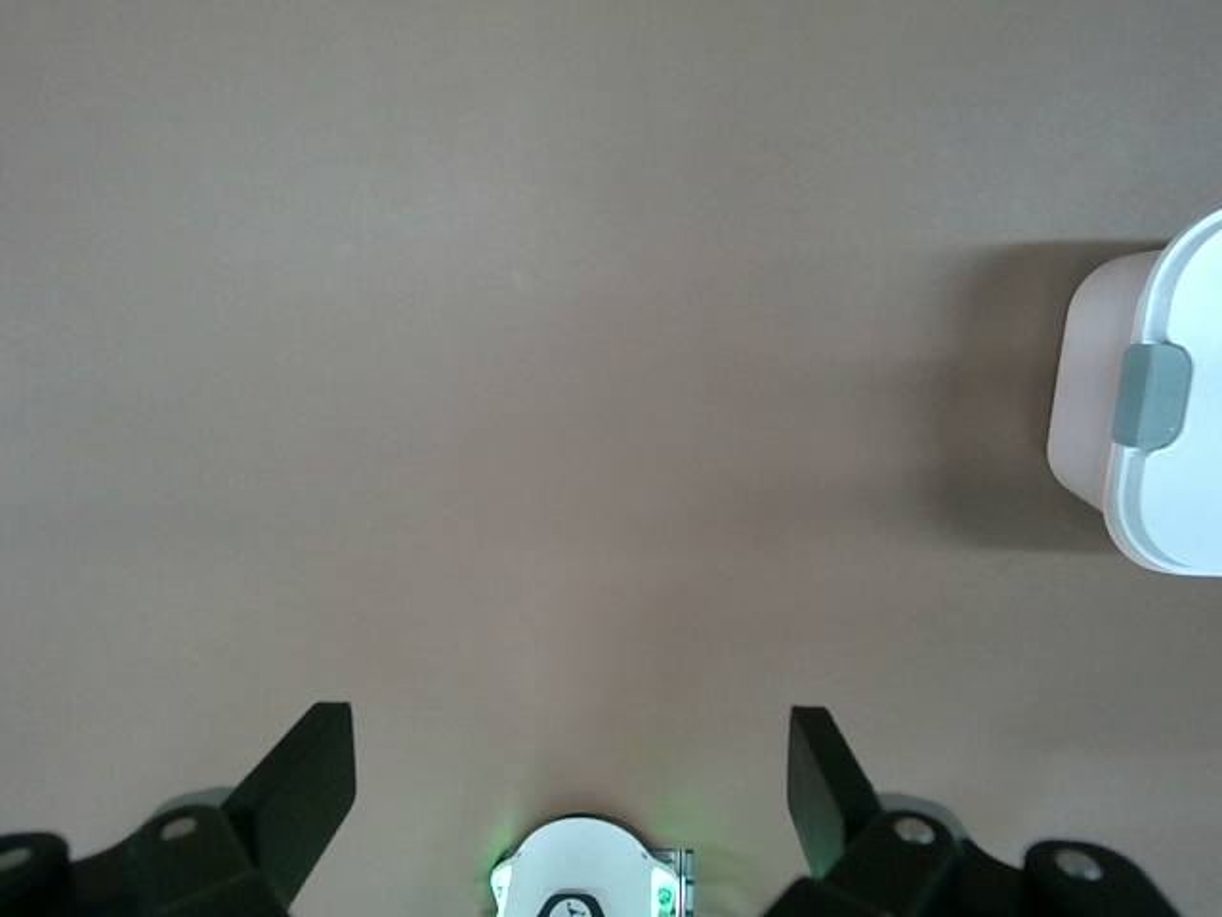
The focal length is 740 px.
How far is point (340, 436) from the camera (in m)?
0.649
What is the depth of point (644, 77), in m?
0.568
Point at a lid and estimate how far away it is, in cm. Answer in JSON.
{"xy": [1165, 472], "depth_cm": 47.0}
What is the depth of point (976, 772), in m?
0.702
